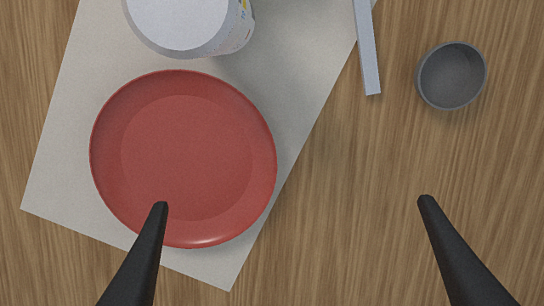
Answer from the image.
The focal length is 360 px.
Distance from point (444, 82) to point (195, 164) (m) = 0.220
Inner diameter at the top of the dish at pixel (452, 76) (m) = 0.049
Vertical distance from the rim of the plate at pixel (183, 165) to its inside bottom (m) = 0.012
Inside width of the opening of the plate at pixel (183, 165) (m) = 0.156
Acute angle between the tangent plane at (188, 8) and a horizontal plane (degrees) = 0
